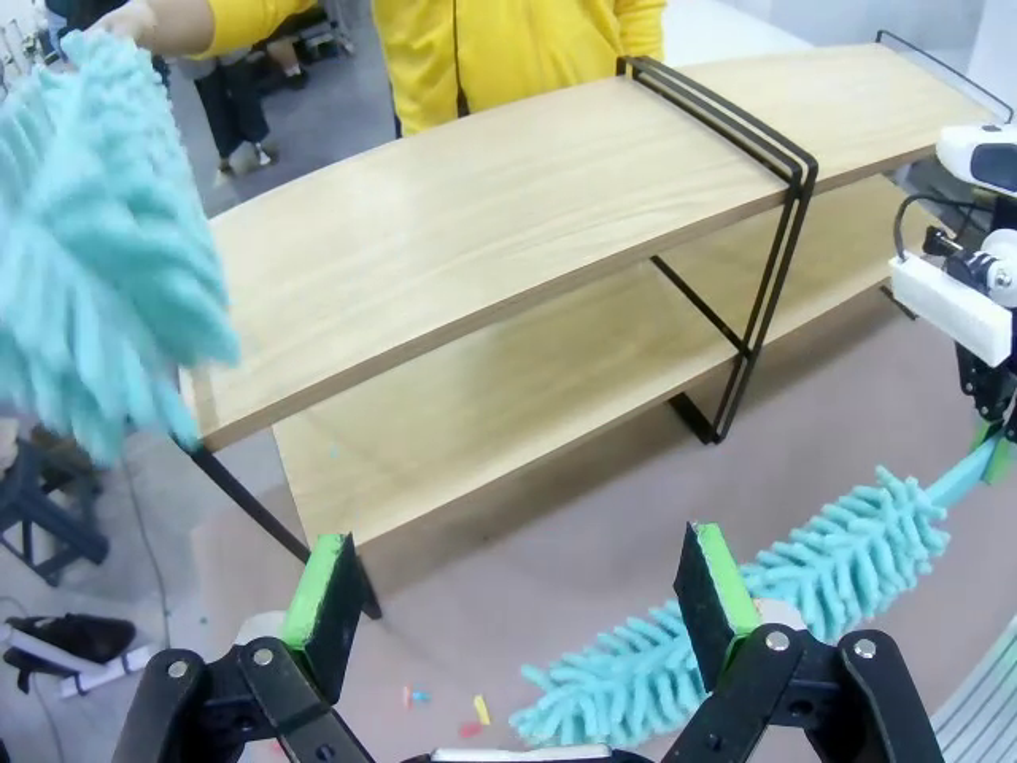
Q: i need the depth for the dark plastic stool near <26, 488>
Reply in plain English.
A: About 125.1 cm.
